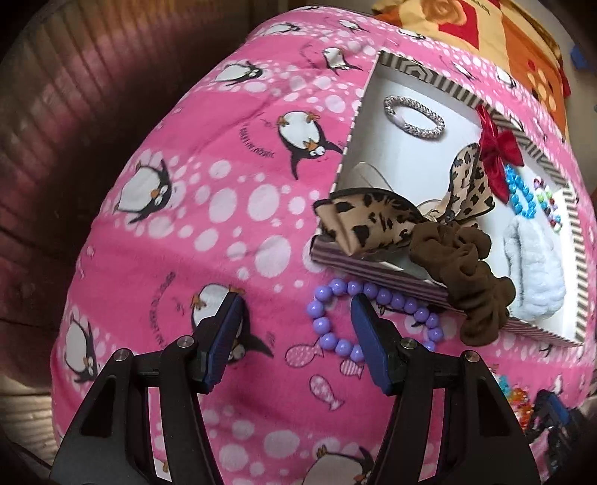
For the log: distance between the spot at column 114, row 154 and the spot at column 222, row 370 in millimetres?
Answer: 340
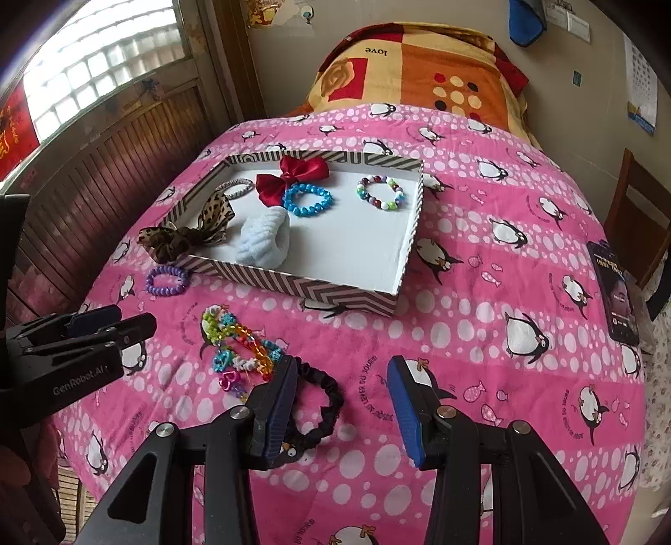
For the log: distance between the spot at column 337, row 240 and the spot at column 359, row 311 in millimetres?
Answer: 91
